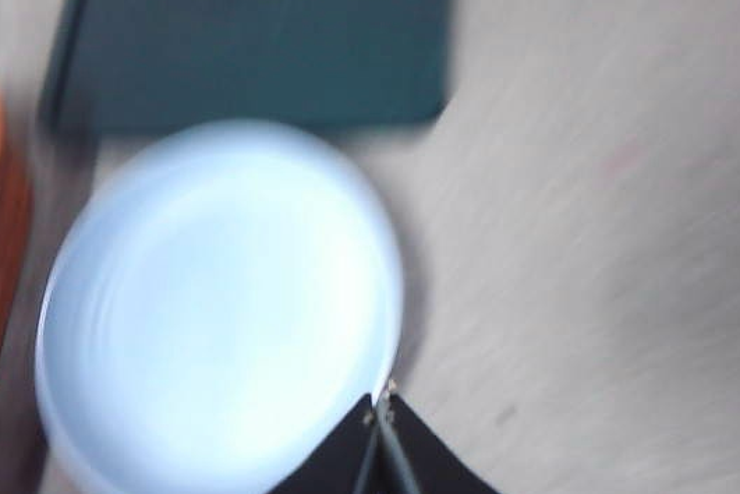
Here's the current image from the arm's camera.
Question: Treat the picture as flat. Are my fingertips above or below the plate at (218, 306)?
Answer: below

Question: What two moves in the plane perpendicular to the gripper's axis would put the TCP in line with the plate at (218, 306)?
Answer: left: 88 mm / down: 59 mm

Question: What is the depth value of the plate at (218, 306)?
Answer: 337 mm

